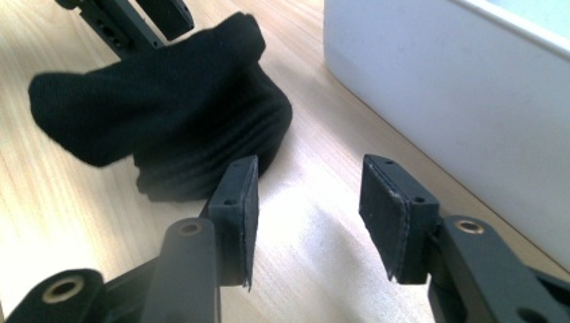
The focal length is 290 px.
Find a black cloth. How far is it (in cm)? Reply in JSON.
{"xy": [184, 106], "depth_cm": 12.2}
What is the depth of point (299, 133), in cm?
15.9
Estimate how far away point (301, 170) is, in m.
0.148
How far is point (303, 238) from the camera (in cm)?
13.0
